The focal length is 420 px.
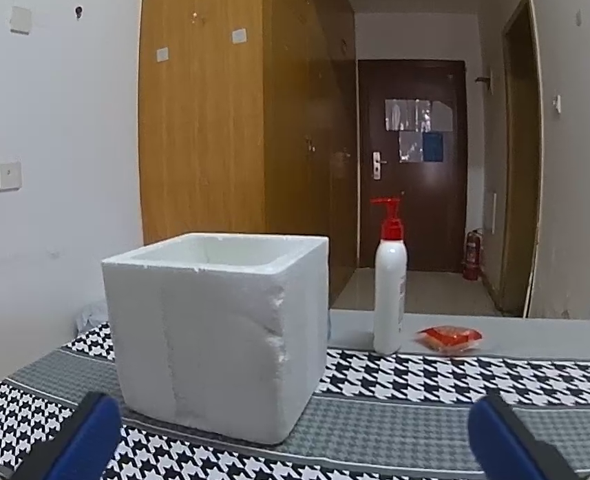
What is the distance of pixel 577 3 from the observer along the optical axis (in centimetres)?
119.7

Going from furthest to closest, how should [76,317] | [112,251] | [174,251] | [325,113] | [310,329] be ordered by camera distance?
[325,113]
[112,251]
[76,317]
[174,251]
[310,329]

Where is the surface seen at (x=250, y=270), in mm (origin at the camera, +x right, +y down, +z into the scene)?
(-34, 23, 322)

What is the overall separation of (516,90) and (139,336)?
2897 mm

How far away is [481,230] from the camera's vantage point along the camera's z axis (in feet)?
12.087

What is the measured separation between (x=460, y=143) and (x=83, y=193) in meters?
3.321

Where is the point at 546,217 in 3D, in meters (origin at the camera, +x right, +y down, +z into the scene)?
(1.258, -0.133, 1.845)

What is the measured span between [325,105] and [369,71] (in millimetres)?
1531

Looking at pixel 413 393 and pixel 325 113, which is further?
pixel 325 113

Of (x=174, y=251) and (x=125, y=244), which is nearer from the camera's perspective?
(x=174, y=251)

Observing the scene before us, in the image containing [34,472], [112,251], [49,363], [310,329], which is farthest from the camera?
[112,251]

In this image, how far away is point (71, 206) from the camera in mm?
1382

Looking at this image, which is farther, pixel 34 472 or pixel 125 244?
pixel 125 244

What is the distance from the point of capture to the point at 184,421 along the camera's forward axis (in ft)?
1.197

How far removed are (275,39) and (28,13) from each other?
100.4cm

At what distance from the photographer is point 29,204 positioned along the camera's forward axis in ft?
3.889

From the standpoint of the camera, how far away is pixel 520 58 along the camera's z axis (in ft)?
7.852

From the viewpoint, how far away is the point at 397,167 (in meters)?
3.891

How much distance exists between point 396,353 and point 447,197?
356.8 centimetres

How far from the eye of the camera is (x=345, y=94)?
11.006ft

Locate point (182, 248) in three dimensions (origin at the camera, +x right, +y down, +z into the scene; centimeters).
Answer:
(-12.9, 0.8, 47.4)

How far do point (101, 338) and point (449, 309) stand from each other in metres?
2.696

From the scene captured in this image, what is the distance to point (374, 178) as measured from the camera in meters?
3.968
